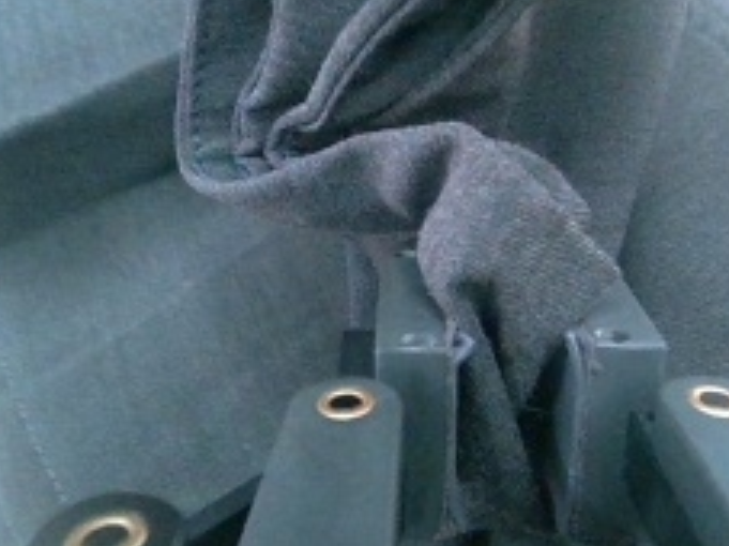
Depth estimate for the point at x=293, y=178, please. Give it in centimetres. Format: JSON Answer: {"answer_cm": 11.9}
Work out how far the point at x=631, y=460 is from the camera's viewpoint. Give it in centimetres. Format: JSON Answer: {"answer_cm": 7.5}
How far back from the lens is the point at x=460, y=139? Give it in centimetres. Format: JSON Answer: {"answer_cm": 9.5}
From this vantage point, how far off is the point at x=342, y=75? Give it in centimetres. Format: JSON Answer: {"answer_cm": 12.5}
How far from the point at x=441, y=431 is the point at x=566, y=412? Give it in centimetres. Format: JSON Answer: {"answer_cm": 1.5}
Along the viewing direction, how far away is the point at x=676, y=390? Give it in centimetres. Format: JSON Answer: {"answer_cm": 7.1}
